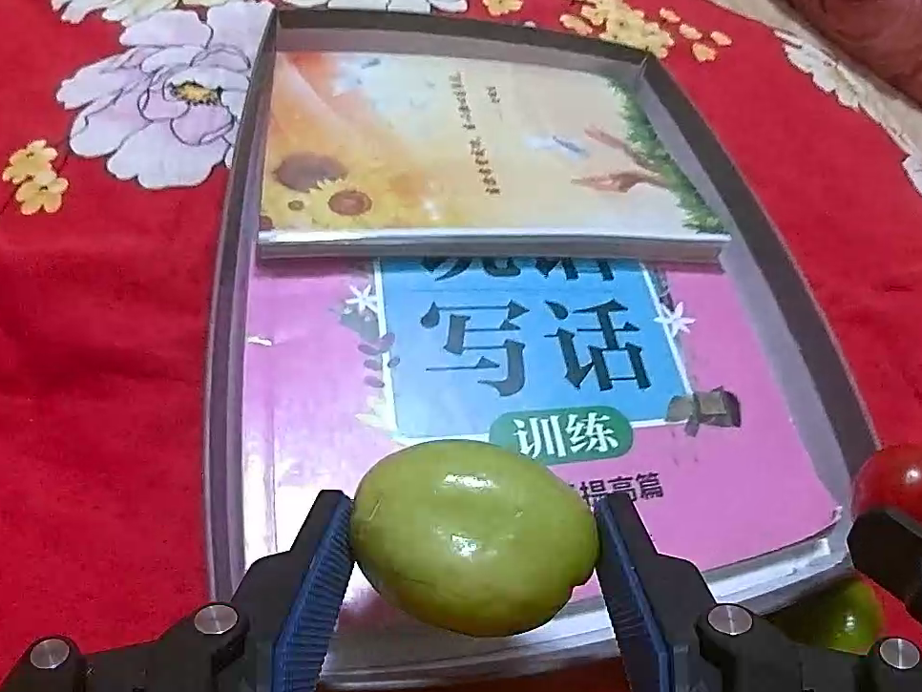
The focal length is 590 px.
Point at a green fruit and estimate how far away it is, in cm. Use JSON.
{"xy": [478, 542], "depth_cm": 10.0}
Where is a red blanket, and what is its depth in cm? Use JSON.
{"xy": [49, 448], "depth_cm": 15.6}
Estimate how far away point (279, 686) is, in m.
0.068
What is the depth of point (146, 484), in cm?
15.7
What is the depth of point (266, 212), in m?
0.204
